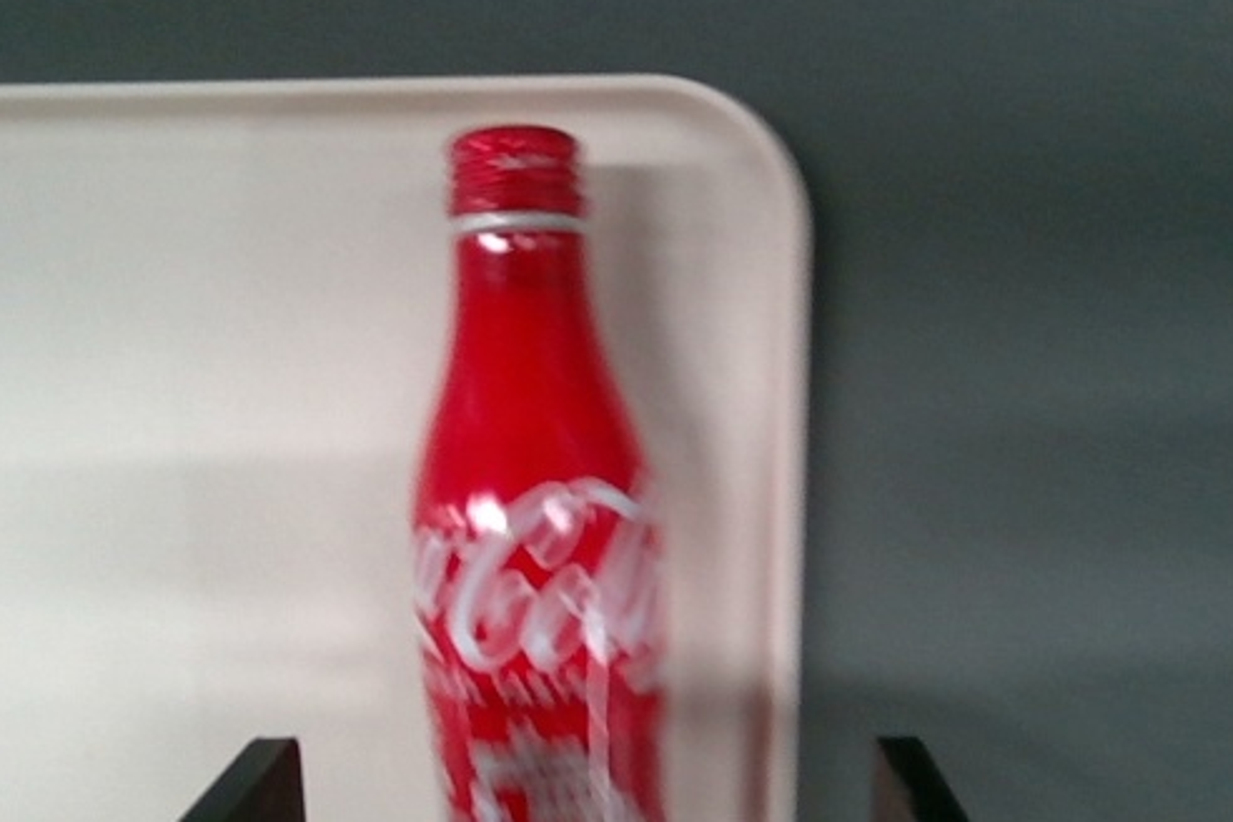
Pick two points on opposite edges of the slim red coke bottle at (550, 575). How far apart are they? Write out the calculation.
True size ≈ 4.9 cm
Endpoints: (417, 582), (658, 570)
Size in the image = √((658 - 417)² + (582 - 570)²) = 241 px
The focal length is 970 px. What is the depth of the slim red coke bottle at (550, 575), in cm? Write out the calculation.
Depth = focal length × true size / size in the image = 970 × 4.9 / 241 = 19.7 cm
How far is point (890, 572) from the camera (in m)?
0.233
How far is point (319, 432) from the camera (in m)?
0.241
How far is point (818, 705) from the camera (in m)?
0.237
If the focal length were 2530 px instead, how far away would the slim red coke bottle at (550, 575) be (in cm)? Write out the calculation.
Depth = focal length × true size / size in the image = 2530 × 4.9 / 241 = 51.4 cm
